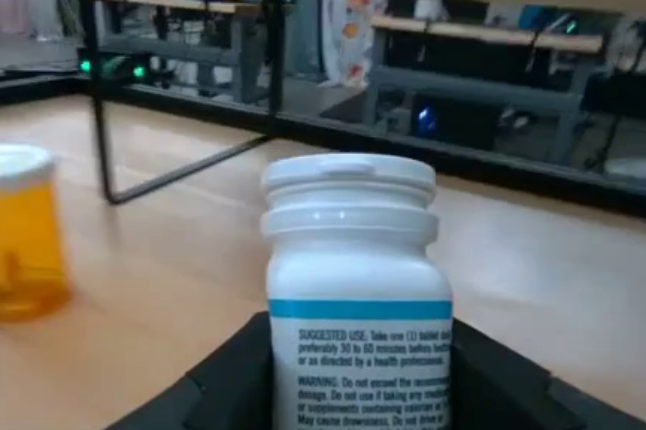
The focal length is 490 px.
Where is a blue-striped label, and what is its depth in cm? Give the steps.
Position in the image: (318, 309)
Edge pixels: (269, 309), (451, 310)
Size in the image = sqrt((451 - 269)^2 + (310 - 309)^2) = 182 px
Physical size ≈ 3.3 cm
Distance from the camera = focal length * physical size / size in the image = 490 * 3.3 / 182 = 8.9 cm
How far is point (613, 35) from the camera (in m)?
2.481
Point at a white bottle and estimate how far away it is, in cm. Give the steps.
Position in the image: (357, 288)
Edge pixels: (272, 338), (449, 334)
Size in the image = sqrt((449 - 272)^2 + (338 - 334)^2) = 177 px
Physical size ≈ 3.1 cm
Distance from the camera = focal length * physical size / size in the image = 490 * 3.1 / 177 = 8.6 cm
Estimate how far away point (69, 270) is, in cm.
24.2
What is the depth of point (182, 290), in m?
0.234
